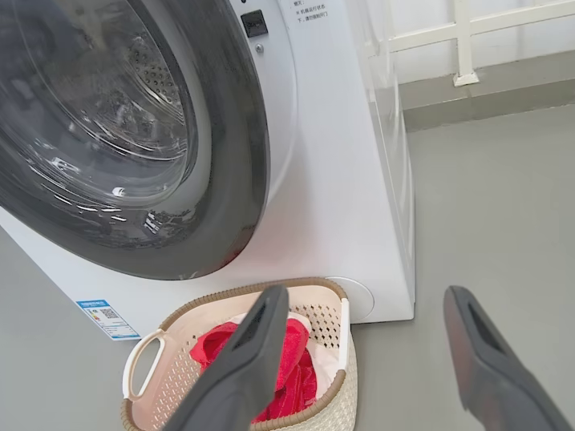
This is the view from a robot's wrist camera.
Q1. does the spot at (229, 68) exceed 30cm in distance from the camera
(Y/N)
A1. Y

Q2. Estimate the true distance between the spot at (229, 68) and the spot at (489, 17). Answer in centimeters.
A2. Roughly 106.9cm in a straight line.

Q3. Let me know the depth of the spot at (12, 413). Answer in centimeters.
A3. The spot at (12, 413) sits about 77.8cm away.

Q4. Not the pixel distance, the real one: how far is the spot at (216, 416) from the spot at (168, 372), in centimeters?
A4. About 55.9cm, straight-line.

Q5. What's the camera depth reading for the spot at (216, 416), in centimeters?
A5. Close to 6.8cm.

